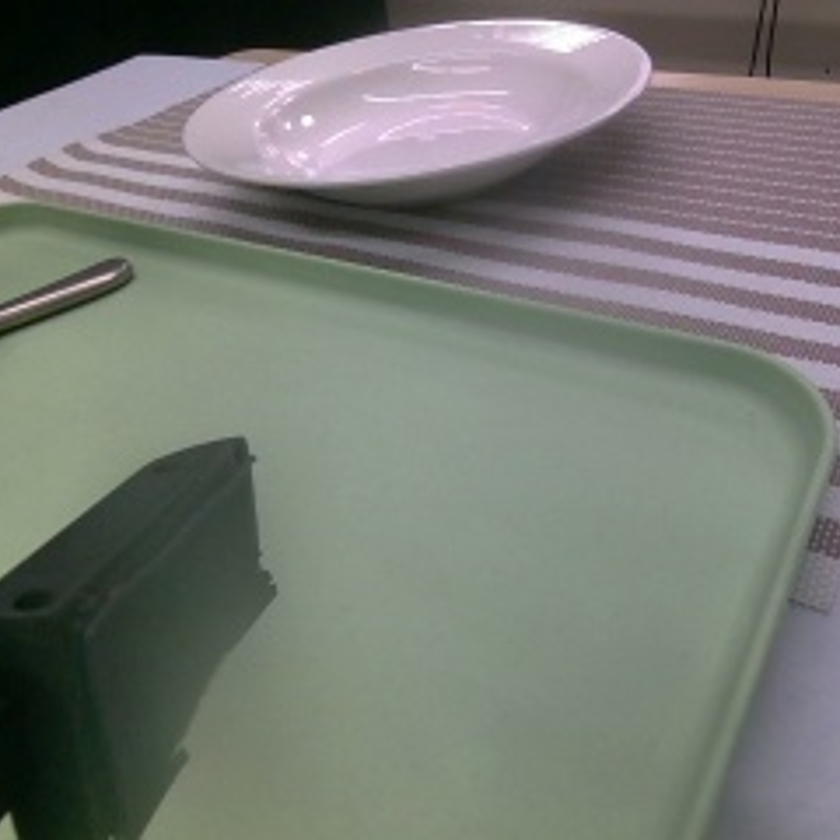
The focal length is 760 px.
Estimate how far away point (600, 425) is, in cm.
20.2
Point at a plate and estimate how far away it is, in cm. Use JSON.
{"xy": [400, 117], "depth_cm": 39.4}
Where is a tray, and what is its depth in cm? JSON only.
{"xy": [540, 470], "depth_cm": 19.2}
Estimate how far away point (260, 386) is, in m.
0.23
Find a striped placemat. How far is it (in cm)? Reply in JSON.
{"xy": [729, 218], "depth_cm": 28.7}
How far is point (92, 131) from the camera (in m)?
0.45
